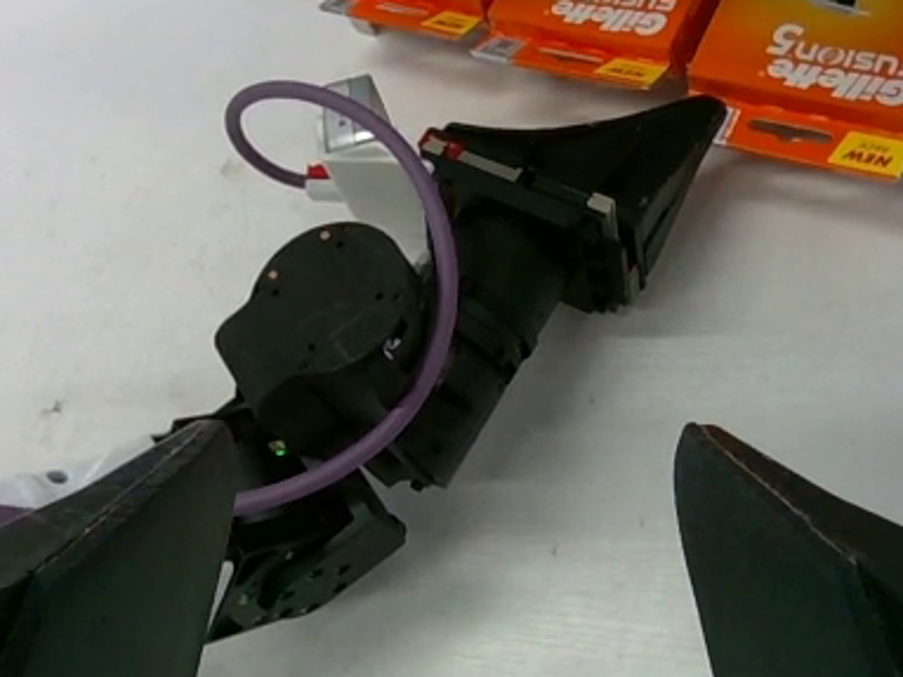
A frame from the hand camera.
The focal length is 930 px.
Distance from the claw tips to the orange box near 833,31 is estimated at 325 mm.
